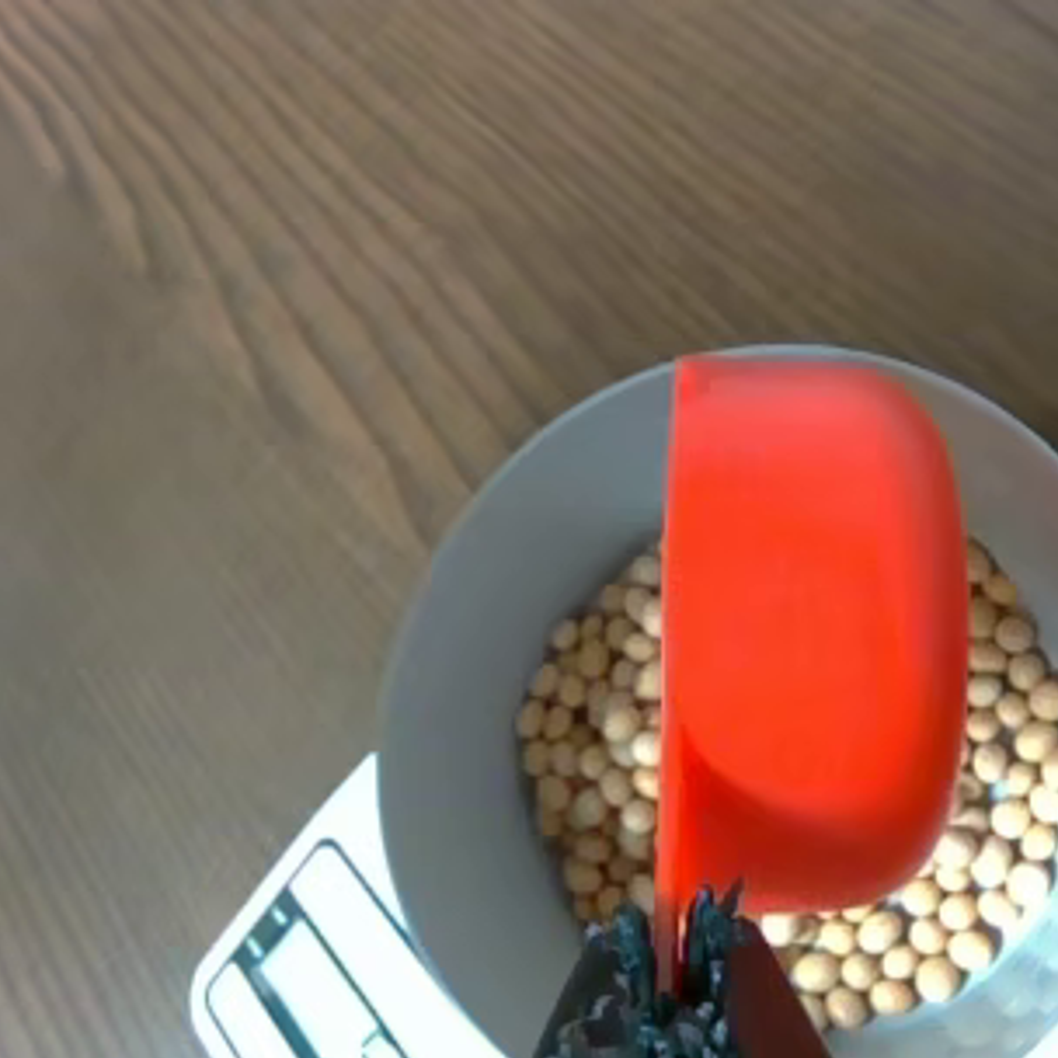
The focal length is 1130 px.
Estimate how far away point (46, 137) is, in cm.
39.6
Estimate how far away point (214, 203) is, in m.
0.355
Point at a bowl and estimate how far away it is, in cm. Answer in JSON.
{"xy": [565, 509], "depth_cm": 20.0}
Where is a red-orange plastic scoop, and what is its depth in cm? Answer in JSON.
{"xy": [812, 527], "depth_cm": 11.1}
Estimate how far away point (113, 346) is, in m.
0.356
